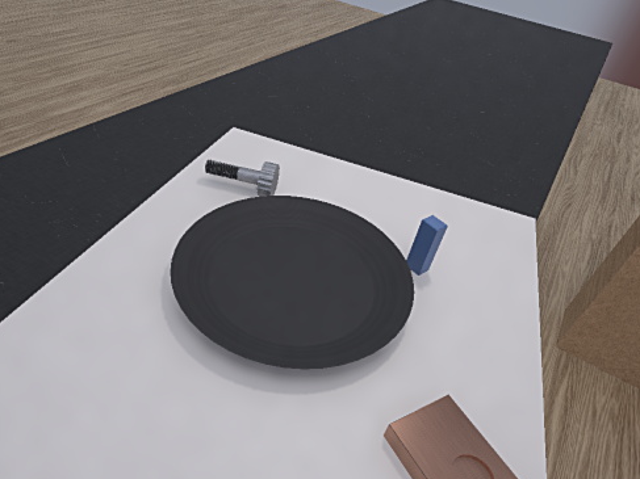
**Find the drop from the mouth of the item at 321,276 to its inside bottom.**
16 millimetres

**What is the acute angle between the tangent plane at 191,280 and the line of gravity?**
62°

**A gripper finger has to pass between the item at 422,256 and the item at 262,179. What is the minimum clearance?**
157 millimetres

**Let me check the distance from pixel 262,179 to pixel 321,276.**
130 millimetres

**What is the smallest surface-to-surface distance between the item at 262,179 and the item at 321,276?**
7 millimetres

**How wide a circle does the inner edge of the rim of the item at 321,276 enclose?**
209 millimetres

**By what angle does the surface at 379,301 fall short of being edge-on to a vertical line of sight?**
64°

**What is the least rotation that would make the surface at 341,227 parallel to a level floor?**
27°

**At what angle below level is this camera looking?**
39°

